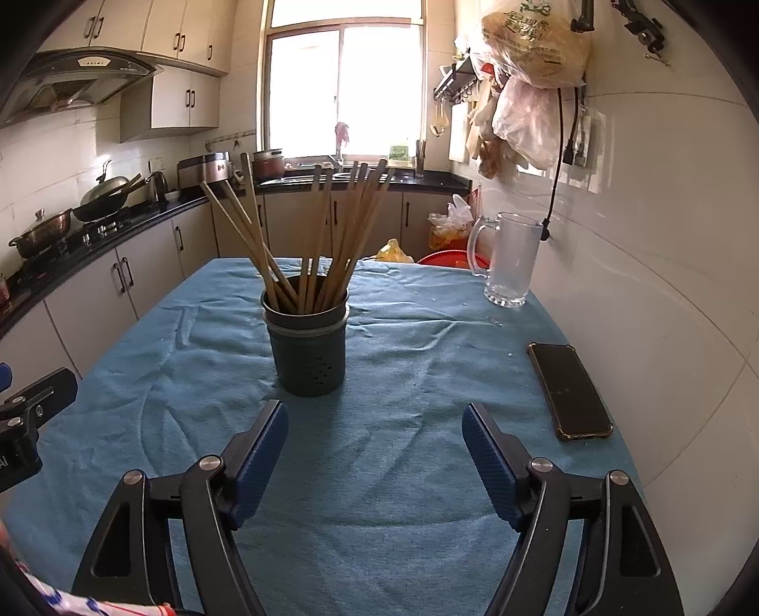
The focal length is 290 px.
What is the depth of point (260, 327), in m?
0.39
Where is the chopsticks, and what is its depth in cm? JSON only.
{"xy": [315, 251], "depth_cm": 27.9}
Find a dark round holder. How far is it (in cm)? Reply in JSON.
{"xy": [306, 348], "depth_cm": 25.1}
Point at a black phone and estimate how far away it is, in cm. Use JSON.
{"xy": [569, 390], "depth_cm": 28.6}
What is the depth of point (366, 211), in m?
0.25
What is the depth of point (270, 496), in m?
0.19
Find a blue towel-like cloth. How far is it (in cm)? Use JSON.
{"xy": [379, 474], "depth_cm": 22.1}
